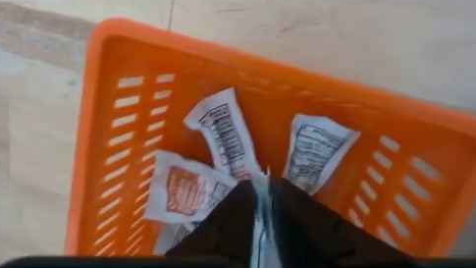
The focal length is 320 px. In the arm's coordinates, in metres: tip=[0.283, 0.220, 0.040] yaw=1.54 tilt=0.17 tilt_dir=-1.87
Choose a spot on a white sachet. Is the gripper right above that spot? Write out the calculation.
White sachet: pixel (321, 139)
Where the gripper would land: (267, 149)
Gap right in the image: about 0.024 m
Gap up in the image: about 0.008 m
Image right, in the arm's axes = (cos(yaw), sin(yaw)) = (cos(1.54), sin(1.54)) = (0.031, 1.000)
Image up, in the arm's axes = (-sin(yaw), cos(yaw)) = (-1.000, 0.031)
Move = gap right * image right + gap up * image up = 0.024 * (0.031, 1.000) + 0.008 * (-1.000, 0.031) = (-0.007, 0.024) m
Goal = tip + move = (0.283, 0.220) + (-0.007, 0.024) = (0.276, 0.244) m
Length of the move = sqrt((-0.007)^2 + 0.024^2) = 0.025 m
Lined up (within 0.02 m)? 0.025 >= 0.02, so no
